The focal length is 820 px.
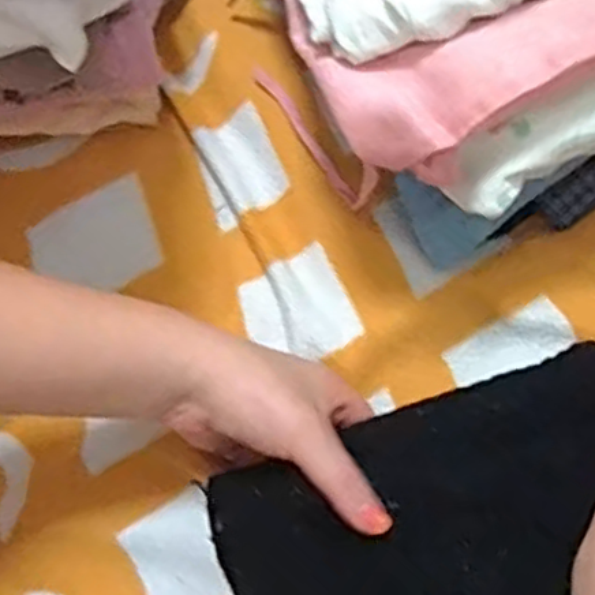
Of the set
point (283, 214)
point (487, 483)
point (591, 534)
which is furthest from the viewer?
point (283, 214)

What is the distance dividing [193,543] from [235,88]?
253 millimetres

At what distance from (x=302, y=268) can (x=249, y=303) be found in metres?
0.035

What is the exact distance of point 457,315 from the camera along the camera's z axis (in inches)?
17.50

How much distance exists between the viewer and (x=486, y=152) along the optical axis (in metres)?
0.350

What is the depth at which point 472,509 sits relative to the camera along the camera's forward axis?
398 millimetres

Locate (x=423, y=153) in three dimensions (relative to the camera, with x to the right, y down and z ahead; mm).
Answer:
(53, -60, 332)

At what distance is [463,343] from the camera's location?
0.445 metres

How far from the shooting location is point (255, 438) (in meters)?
0.380

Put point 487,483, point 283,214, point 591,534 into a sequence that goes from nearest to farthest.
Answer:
point 591,534
point 487,483
point 283,214

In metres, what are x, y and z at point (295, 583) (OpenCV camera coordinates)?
(0.001, 0.135, 0.418)

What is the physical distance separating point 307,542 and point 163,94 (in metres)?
0.255

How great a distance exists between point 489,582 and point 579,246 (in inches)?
7.10

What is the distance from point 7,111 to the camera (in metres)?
0.430

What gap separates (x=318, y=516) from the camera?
42.1 centimetres

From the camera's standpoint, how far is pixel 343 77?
13.59 inches

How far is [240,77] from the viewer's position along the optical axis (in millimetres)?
482

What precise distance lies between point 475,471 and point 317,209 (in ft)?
0.524

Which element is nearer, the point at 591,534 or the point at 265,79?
the point at 591,534

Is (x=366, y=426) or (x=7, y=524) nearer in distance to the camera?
(x=366, y=426)

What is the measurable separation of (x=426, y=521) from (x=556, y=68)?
22.1cm

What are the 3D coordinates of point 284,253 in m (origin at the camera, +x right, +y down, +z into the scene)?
(-0.006, -0.026, 0.454)
